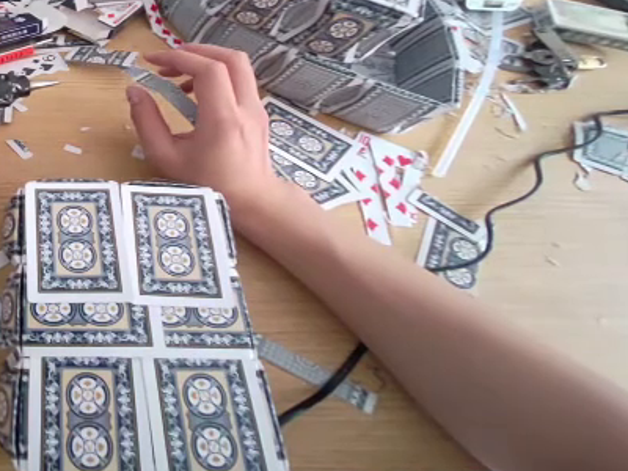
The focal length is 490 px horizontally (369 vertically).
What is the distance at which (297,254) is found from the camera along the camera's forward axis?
0.37m

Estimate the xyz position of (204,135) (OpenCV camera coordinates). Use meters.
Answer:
(-0.050, -0.071, 0.310)

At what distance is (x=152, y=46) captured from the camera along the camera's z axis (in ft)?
1.34

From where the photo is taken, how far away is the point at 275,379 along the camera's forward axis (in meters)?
0.38

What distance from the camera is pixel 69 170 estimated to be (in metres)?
0.34

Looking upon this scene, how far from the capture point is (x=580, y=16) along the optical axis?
629 mm

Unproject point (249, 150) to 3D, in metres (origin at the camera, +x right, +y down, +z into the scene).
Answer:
(-0.027, -0.063, 0.333)

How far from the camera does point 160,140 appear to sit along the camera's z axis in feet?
1.06

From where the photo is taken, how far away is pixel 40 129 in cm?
33.6

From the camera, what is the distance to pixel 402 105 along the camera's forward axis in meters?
0.44

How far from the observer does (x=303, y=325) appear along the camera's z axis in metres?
0.40
